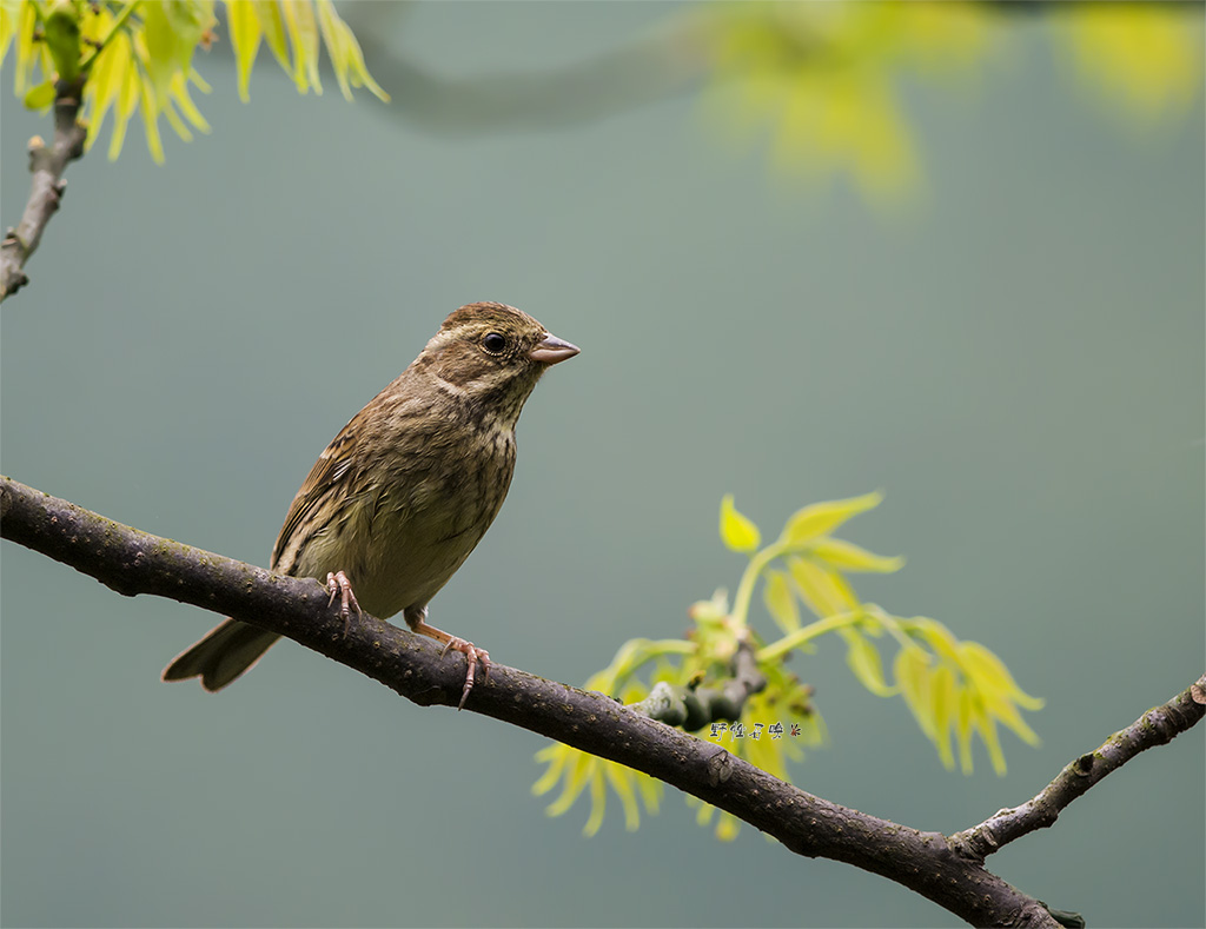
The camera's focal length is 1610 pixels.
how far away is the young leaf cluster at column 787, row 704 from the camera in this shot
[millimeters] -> 465 mm
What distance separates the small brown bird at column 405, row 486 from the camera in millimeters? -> 412 mm
